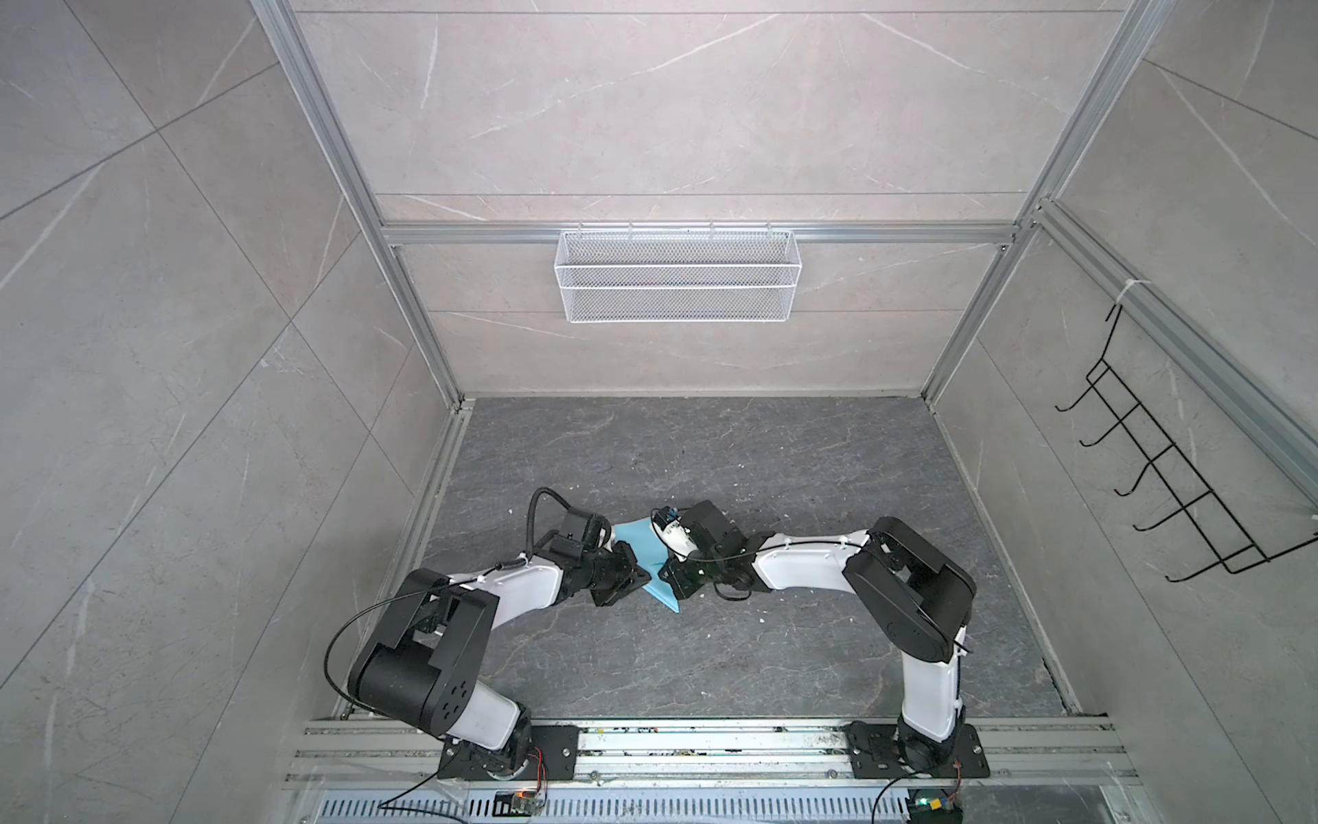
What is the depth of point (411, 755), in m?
0.760
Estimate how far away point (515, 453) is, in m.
1.126
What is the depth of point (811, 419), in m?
1.193
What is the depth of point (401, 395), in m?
1.056
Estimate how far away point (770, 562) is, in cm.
66.3
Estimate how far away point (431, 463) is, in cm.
117.2
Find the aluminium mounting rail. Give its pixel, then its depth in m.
(348, 754), 0.759 m
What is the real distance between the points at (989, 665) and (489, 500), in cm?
96.5
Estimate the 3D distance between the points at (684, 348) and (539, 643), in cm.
69.4
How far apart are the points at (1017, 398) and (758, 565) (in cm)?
70.0
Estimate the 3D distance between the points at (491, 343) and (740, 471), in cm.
63.9
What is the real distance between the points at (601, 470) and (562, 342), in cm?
31.4
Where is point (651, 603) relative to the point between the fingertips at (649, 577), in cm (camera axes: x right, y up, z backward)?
0.5, -4.4, 0.6
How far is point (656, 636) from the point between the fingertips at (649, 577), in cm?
10.1
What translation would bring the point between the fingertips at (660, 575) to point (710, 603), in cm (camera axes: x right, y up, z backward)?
9.1, -4.2, 3.0
